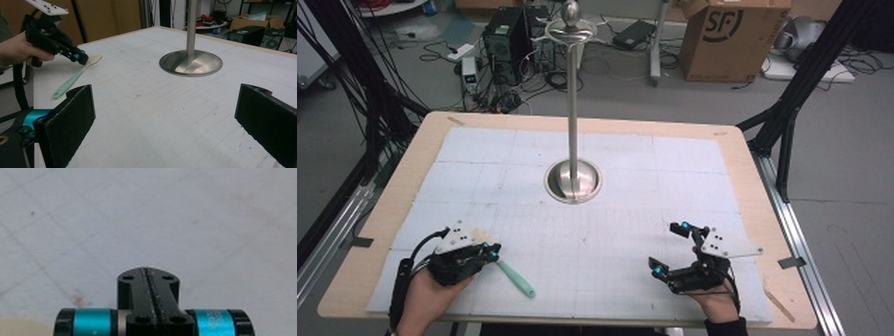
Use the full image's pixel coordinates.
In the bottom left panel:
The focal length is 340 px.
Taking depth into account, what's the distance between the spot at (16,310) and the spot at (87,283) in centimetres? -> 3.0
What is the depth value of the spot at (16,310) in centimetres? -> 12.2
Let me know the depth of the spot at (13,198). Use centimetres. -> 15.8
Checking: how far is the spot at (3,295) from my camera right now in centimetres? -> 12.6
